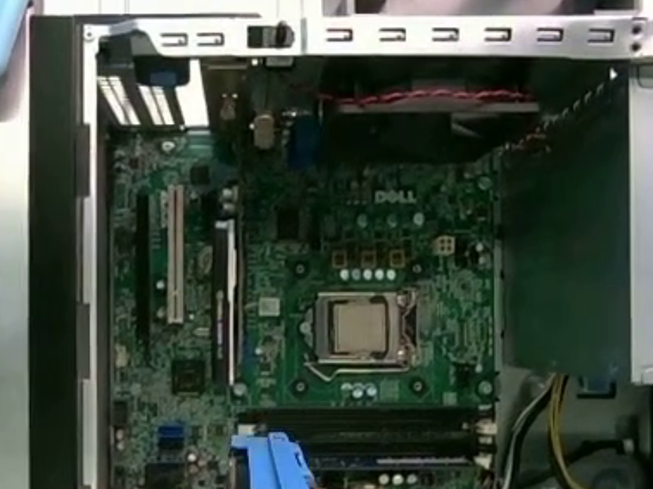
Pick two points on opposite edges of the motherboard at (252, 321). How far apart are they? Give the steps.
Physical size ≈ 24.3 cm
Endpoints: (113, 320), (495, 324)
Size in pixels = √((495 − 113)² + (324 − 320)²) = 382 px
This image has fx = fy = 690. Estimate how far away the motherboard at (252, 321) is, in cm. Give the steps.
Distance = focal length × physical size ÷ size in pixels = 690 × 24.3 ÷ 382 = 43.9 cm
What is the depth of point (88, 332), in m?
0.286
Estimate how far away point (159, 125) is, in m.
0.426
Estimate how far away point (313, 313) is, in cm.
43.4
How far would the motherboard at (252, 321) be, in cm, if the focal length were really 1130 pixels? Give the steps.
Distance = focal length × physical size ÷ size in pixels = 1130 × 24.3 ÷ 382 = 71.9 cm
